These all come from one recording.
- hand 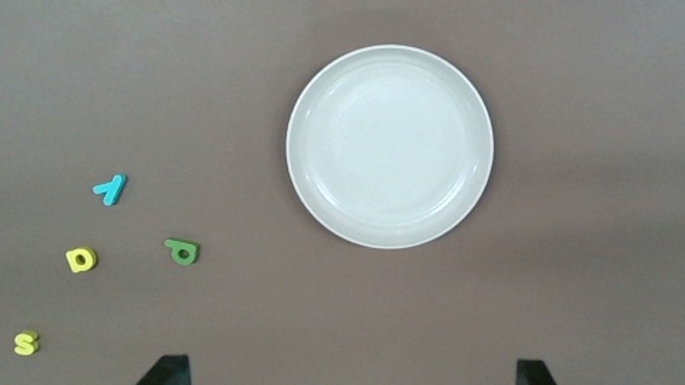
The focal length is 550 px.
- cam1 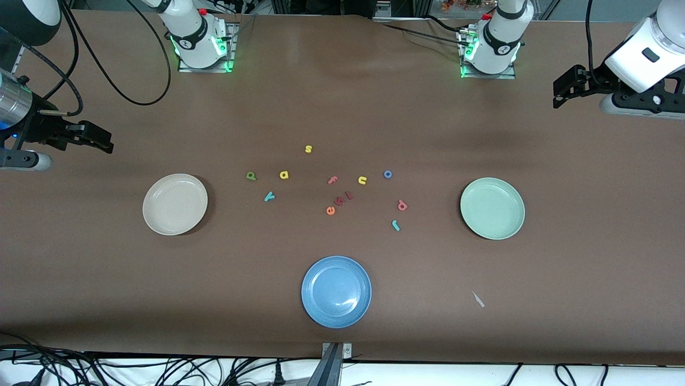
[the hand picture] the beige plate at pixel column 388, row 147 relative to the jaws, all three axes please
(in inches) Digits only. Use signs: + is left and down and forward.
-0.3, -1.5, 15.4
